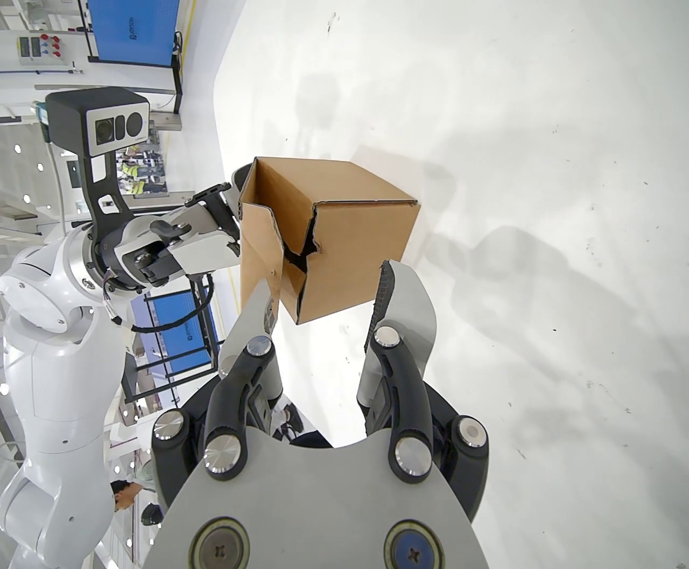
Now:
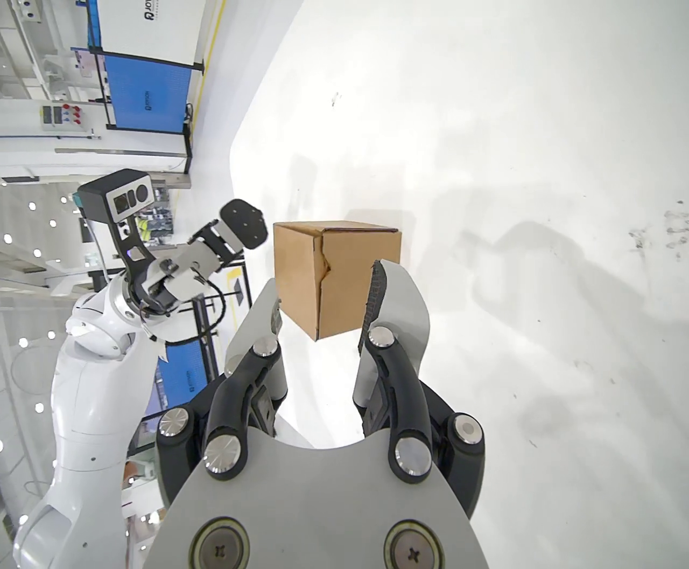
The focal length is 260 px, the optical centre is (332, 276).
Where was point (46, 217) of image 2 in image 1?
[32, 160]
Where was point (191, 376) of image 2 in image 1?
[190, 324]
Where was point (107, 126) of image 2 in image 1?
[89, 58]
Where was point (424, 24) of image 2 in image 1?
out of view
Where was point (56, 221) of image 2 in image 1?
[43, 164]
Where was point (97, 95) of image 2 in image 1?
[78, 23]
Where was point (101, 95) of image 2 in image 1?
[82, 23]
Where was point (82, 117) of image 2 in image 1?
[61, 49]
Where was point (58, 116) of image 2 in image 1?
[37, 48]
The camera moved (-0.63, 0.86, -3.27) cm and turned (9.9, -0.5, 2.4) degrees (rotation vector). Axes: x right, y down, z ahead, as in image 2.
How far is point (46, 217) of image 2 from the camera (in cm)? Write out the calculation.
In image 1: (32, 160)
Lens distortion: too large to triangulate
Depth ≈ 377.8 cm
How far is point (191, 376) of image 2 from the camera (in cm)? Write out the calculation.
In image 1: (190, 324)
Lens distortion: small
Corrected for the turn = (190, 324) rotated by (-9.9, 0.5, -2.4) degrees = (189, 378)
Shift in x = 189 − 191 = -2 px, too small to triangulate
Depth ≈ 349.5 cm
